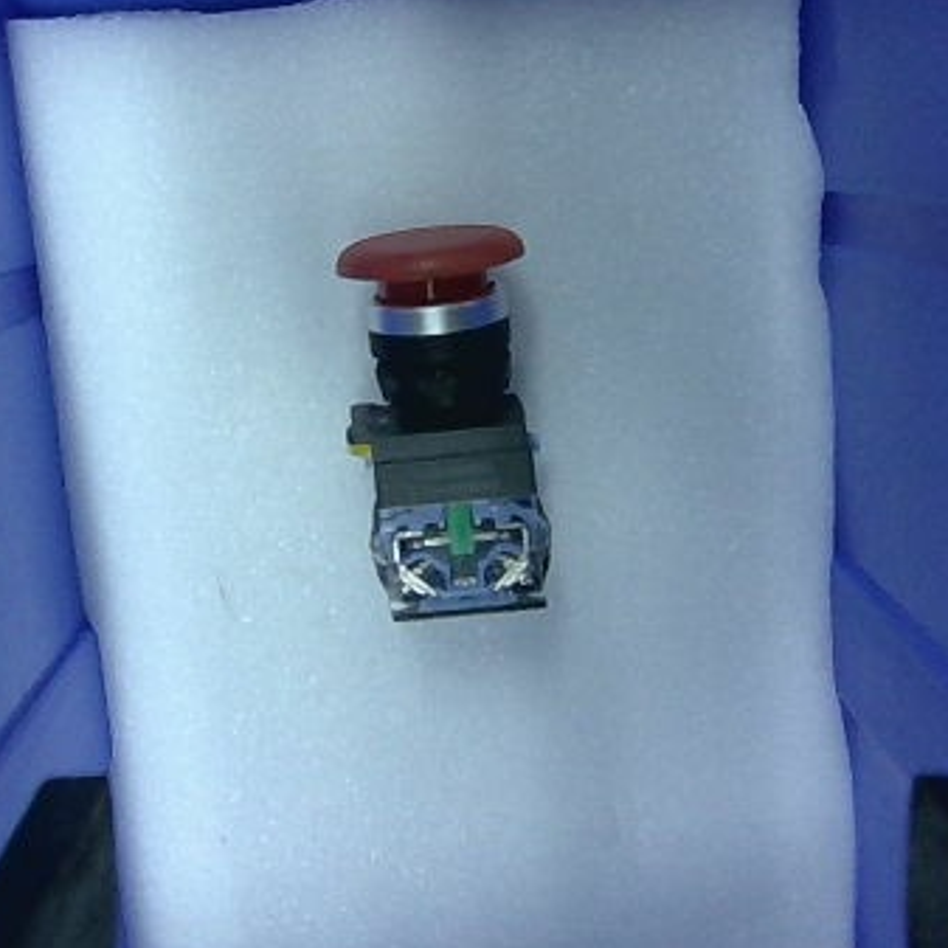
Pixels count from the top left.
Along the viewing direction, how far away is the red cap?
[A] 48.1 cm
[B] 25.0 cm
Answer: [B]
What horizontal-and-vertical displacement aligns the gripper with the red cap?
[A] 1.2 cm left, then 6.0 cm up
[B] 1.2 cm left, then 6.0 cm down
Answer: [A]
